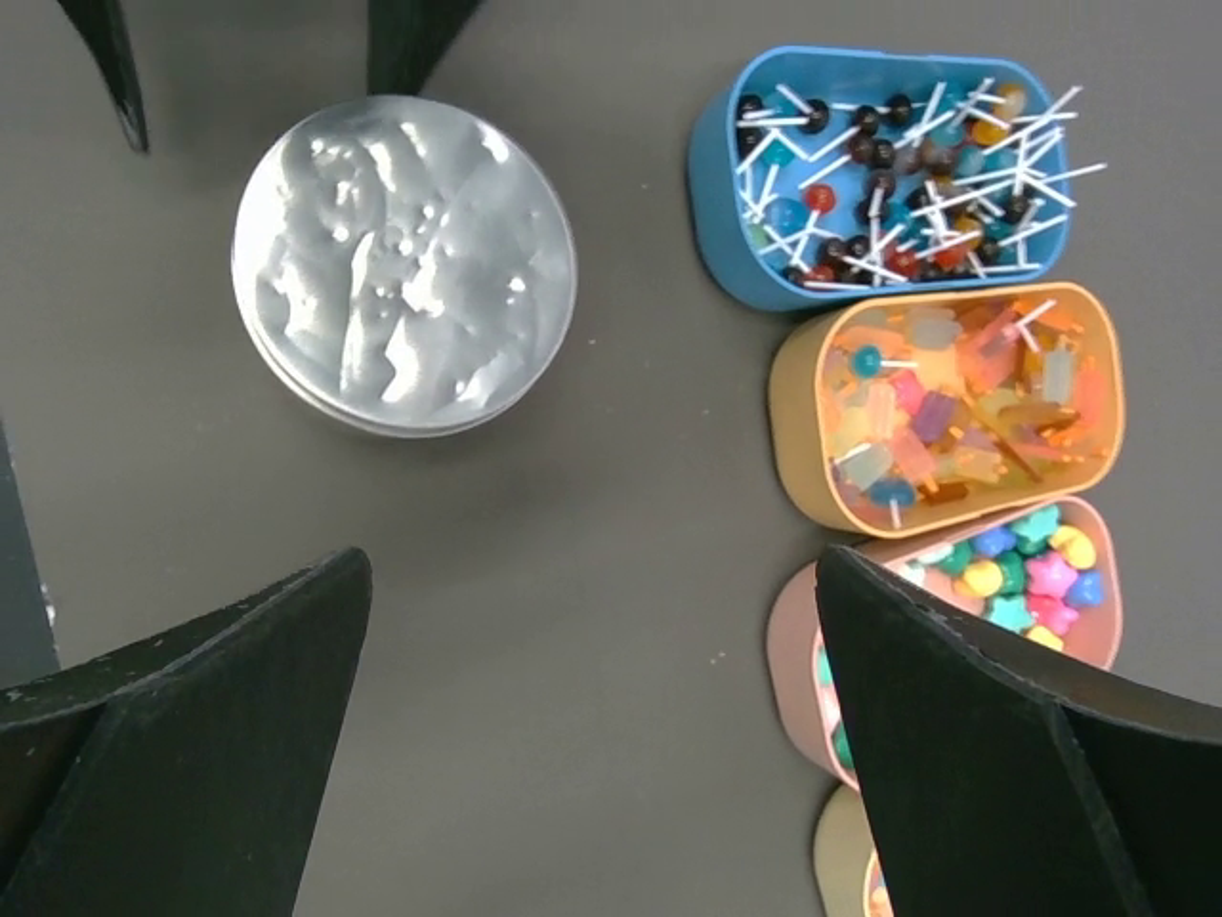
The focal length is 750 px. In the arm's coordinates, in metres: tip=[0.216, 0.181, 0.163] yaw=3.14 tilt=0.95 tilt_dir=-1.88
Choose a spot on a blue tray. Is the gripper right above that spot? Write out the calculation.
Blue tray: pixel (898, 176)
Spot straight below the gripper: (438, 521)
Offset right in the picture ≈ 0.213 m
Offset up in the picture ≈ 0.163 m
Picture right, in the arm's axes = (cos(yaw), sin(yaw)) = (cos(3.14), sin(3.14)) = (-1.000, 0.002)
Picture up, in the arm's axes = (-sin(yaw), cos(yaw)) = (-0.002, -1.000)
Move = offset right · picture right + offset up · picture up = 0.213 · (-1.000, 0.002) + 0.163 · (-0.002, -1.000) = (-0.213, -0.163) m
New position = tip + move = (0.216, 0.181) + (-0.213, -0.163) = (0.003, 0.018) m
Distance to move = √((-0.213)² + (-0.163)²) = 0.268 m
Lined up (within 0.02 m)? 0.268 ≥ 0.02, so no
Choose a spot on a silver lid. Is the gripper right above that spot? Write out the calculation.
Silver lid: pixel (403, 262)
Spot straight below the gripper: (438, 521)
Offset right in the picture ≈ -0.030 m
Offset up in the picture ≈ 0.070 m
Picture right, in the arm's axes = (cos(yaw), sin(yaw)) = (cos(3.14), sin(3.14)) = (-1.000, 0.002)
Picture up, in the arm's axes = (-sin(yaw), cos(yaw)) = (-0.002, -1.000)
Move = offset right · picture right + offset up · picture up = -0.030 · (-1.000, 0.002) + 0.070 · (-0.002, -1.000) = (0.030, -0.070) m
New position = tip + move = (0.216, 0.181) + (0.030, -0.070) = (0.246, 0.111) m
Distance to move = √(0.030² + (-0.070)²) = 0.076 m
Lined up (within 0.02 m)? 0.076 ≥ 0.02, so no
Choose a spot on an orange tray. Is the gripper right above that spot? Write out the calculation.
Orange tray: pixel (949, 405)
Spot straight below the gripper: (438, 521)
Offset right in the picture ≈ 0.243 m
Offset up in the picture ≈ 0.053 m
Picture right, in the arm's axes = (cos(yaw), sin(yaw)) = (cos(3.14), sin(3.14)) = (-1.000, 0.002)
Picture up, in the arm's axes = (-sin(yaw), cos(yaw)) = (-0.002, -1.000)
Move = offset right · picture right + offset up · picture up = 0.243 · (-1.000, 0.002) + 0.053 · (-0.002, -1.000) = (-0.243, -0.053) m
New position = tip + move = (0.216, 0.181) + (-0.243, -0.053) = (-0.027, 0.128) m
Distance to move = √((-0.243)² + (-0.053)²) = 0.249 m
Lined up (within 0.02 m)? 0.249 ≥ 0.02, so no
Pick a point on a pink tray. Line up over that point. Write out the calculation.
Pink tray: pixel (795, 660)
Spot straight below the gripper: (438, 521)
Offset right in the picture ≈ 0.146 m
Offset up in the picture ≈ -0.060 m
Picture right, in the arm's axes = (cos(yaw), sin(yaw)) = (cos(3.14), sin(3.14)) = (-1.000, 0.002)
Picture up, in the arm's axes = (-sin(yaw), cos(yaw)) = (-0.002, -1.000)
Move = offset right · picture right + offset up · picture up = 0.146 · (-1.000, 0.002) + (-0.060) · (-0.002, -1.000) = (-0.146, 0.060) m
New position = tip + move = (0.216, 0.181) + (-0.146, 0.060) = (0.070, 0.241) m
Distance to move = √((-0.146)² + 0.060²) = 0.158 m
Lined up to begin with (within 0.02 m)? 0.158 ≥ 0.02, so no
